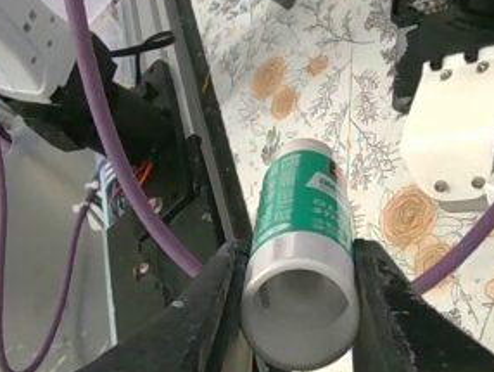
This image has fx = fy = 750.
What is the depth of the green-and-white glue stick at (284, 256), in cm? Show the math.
Real span ≈ 1.7 cm
Edges: (249, 259), (351, 251)
Span in pixels = sqrt((351 - 249)^2 + (259 - 251)^2) = 102 px
Distance = focal length * real span / span in pixels = 750 * 1.7 / 102 = 12.5 cm
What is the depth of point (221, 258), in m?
0.130
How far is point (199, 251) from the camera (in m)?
0.571
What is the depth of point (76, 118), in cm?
59.7
